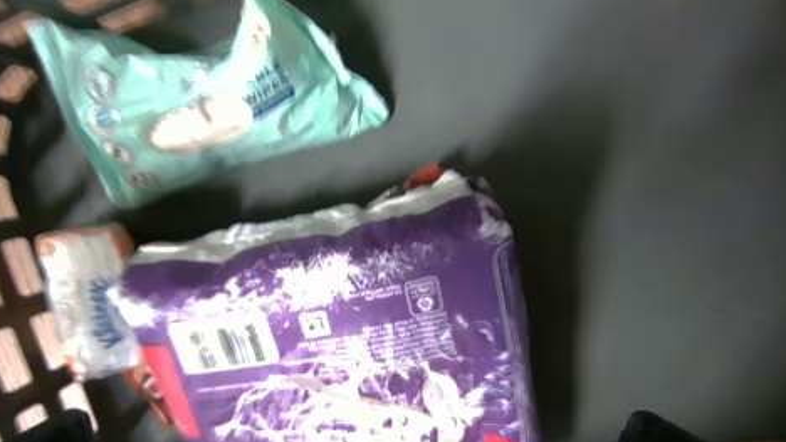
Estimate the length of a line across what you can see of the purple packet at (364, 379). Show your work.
True size: about 12.2 cm
Opposite edges: (176, 426), (525, 341)
Apparent size = sqrt((525 - 176)^2 + (426 - 341)^2) = 359 px
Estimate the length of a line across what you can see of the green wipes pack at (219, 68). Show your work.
True size: about 10.7 cm
Opposite edges: (67, 124), (321, 31)
Apparent size = sqrt((321 - 67)^2 + (124 - 31)^2) = 270 px
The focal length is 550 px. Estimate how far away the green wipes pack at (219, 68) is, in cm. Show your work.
Distance = focal length * true size / apparent size = 550 * 10.7 / 270 = 21.8 cm
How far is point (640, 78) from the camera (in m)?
0.21
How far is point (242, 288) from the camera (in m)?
0.17
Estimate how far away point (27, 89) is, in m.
0.24
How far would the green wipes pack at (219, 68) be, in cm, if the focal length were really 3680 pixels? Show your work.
Distance = focal length * true size / apparent size = 3680 * 10.7 / 270 = 145.8 cm
